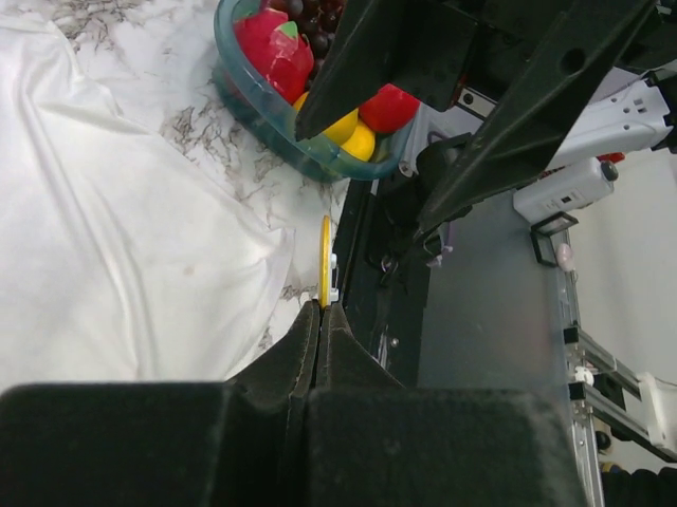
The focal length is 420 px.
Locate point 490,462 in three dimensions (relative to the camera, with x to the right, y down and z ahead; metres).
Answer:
(0.011, 0.015, 0.030)

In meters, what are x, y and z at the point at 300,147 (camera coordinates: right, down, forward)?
(-0.041, -0.113, 0.421)

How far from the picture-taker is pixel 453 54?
0.667 ft

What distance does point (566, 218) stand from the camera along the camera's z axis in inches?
32.49

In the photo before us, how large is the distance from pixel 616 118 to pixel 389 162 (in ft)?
0.80

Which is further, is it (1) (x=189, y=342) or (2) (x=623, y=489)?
(2) (x=623, y=489)

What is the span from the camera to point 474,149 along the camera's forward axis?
0.525 feet

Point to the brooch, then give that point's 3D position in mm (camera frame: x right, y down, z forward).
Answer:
(324, 260), at (-6, 1, 139)

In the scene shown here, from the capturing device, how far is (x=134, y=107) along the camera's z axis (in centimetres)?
38.9

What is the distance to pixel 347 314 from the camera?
469 mm

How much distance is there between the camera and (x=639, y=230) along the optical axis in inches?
75.39

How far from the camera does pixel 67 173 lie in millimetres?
330

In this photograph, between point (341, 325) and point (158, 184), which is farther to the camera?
point (158, 184)

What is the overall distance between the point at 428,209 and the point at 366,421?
5.61 inches

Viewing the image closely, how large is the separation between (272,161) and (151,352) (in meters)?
0.25

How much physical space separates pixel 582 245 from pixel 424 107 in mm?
1791

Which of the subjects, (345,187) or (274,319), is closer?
(274,319)

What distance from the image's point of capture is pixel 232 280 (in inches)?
15.40
